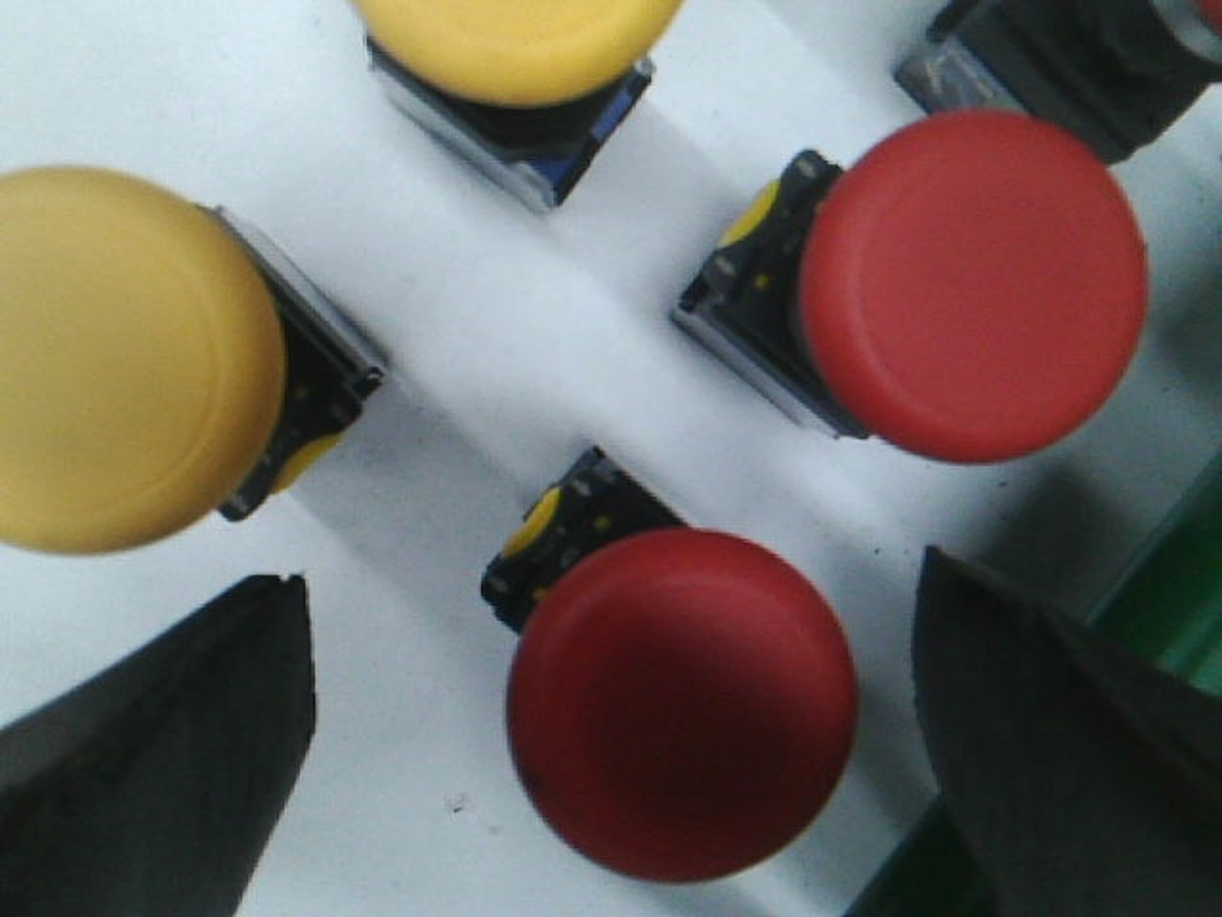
For my lab report, what is the width of the red button near 680,711?
a: 3.7 centimeters b: 6.7 centimeters
a
Camera distance of the red button near 680,711?
a: 9.9 centimeters b: 5.4 centimeters c: 1.6 centimeters d: 2.9 centimeters
a
